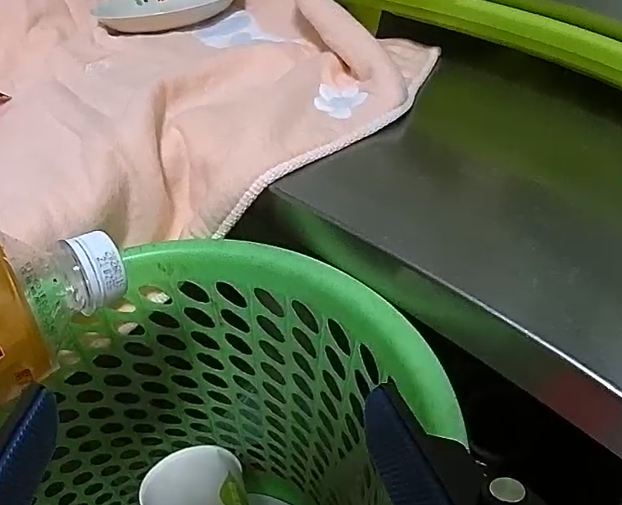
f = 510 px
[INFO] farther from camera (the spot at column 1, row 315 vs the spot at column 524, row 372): The spot at column 524, row 372.
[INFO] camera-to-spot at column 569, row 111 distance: 32.4 cm.
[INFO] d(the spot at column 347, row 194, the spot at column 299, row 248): 4.1 cm.
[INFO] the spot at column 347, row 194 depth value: 26.2 cm.
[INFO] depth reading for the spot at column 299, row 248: 27.9 cm.
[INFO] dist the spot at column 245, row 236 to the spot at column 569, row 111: 25.0 cm.
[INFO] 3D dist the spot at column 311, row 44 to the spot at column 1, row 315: 36.4 cm.
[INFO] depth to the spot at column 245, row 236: 30.1 cm.
